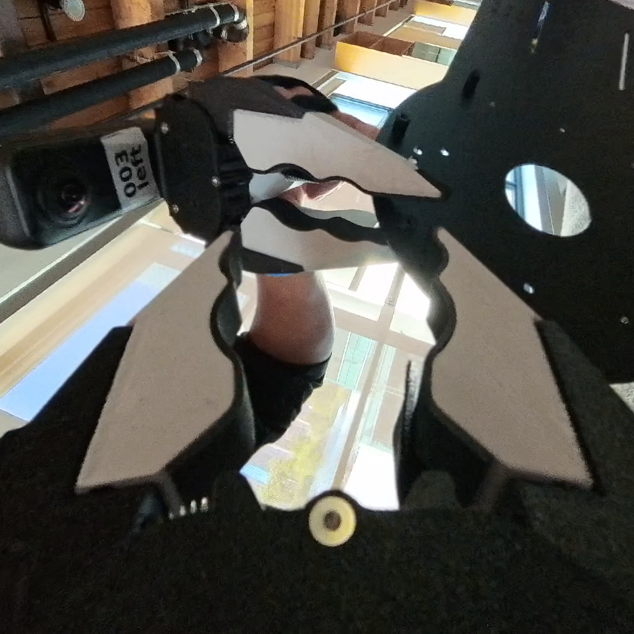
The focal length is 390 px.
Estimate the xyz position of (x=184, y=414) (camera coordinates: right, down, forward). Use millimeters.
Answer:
(-23, 16, 74)

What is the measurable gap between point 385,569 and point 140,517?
3.5cm

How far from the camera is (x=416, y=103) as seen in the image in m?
0.172

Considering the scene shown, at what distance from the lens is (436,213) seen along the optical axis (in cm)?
15.0

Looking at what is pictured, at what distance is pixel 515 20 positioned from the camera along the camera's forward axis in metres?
0.208

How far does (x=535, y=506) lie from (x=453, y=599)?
20 mm

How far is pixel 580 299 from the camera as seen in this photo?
5.69 inches

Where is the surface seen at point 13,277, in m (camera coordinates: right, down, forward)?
(-1.403, -0.209, 1.885)

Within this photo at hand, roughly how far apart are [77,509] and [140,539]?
0.014 meters

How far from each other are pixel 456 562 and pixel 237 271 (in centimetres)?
9.8

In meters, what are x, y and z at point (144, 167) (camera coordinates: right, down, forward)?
(-0.093, -0.083, 0.206)

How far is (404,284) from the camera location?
260.6 centimetres

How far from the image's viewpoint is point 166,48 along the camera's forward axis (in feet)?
8.395

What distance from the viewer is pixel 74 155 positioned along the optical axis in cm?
16.5

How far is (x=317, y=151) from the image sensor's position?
0.153 m

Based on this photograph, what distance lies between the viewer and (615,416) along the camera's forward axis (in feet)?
0.227
